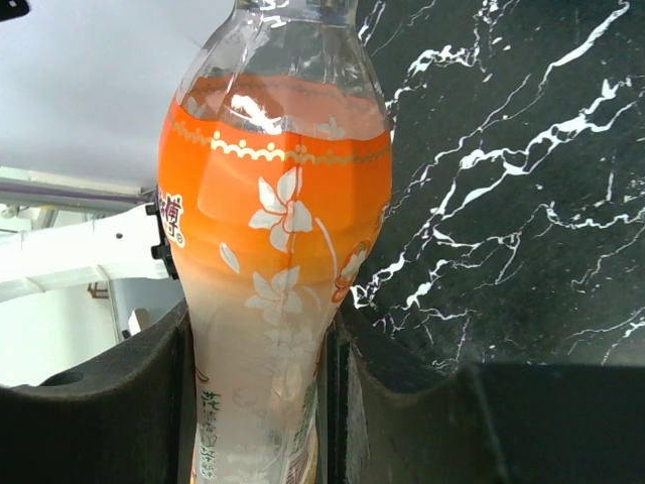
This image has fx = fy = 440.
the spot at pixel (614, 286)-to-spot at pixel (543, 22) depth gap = 4 cm
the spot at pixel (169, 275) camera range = 42 cm
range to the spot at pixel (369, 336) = 10 cm
